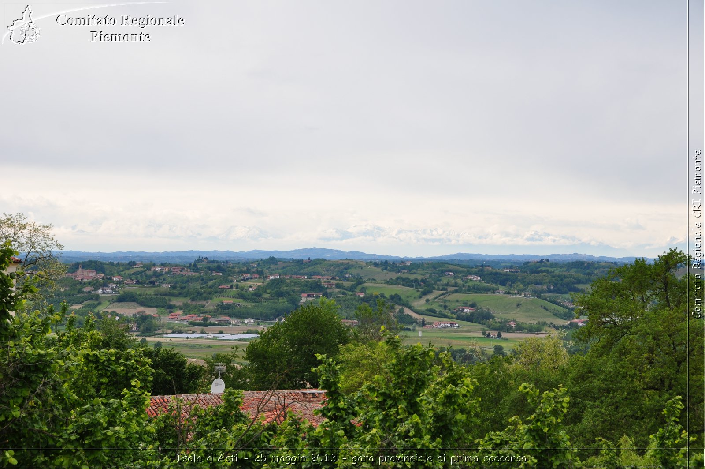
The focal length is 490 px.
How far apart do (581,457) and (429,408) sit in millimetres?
14603

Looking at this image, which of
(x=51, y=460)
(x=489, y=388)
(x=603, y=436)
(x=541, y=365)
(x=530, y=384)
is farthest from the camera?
(x=541, y=365)

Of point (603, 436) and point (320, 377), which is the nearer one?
point (320, 377)

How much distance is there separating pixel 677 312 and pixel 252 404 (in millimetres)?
19139

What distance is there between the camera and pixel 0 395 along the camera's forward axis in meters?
6.82

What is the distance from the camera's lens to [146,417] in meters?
9.46

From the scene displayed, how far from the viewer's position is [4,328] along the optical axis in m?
7.20

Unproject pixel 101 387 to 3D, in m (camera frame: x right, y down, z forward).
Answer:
(-5.74, 3.48, 11.16)

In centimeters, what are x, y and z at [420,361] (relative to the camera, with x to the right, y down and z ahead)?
(120, 224, 866)

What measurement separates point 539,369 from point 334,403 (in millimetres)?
31913

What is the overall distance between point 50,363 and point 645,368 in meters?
22.4

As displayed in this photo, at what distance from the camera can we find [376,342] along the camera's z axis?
4125 cm

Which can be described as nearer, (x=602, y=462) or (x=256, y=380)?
(x=602, y=462)

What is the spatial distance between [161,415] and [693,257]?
1521 cm

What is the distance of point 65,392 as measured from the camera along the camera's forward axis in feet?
24.4

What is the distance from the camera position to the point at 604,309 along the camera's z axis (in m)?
25.4

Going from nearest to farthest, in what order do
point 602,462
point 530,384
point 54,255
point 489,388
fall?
point 530,384 → point 602,462 → point 489,388 → point 54,255

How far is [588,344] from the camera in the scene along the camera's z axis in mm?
34594

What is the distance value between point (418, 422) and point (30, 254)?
110 ft

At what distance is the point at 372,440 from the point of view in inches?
289

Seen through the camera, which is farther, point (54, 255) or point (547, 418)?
point (54, 255)

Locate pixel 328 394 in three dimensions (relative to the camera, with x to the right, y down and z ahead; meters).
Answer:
(-0.41, 2.76, 8.45)

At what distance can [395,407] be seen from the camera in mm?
8531
